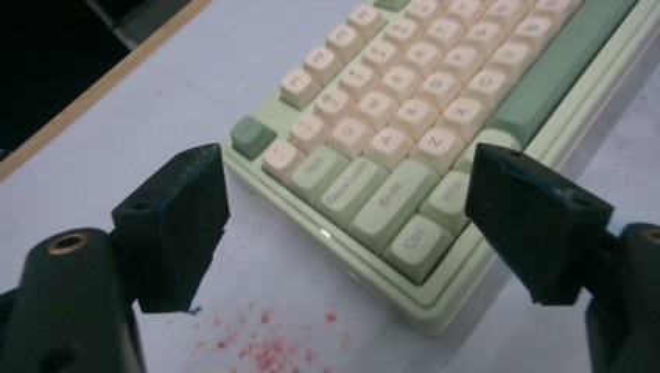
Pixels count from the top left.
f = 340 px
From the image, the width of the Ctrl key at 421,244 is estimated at two centimetres.
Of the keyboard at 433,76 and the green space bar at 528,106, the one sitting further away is the keyboard.
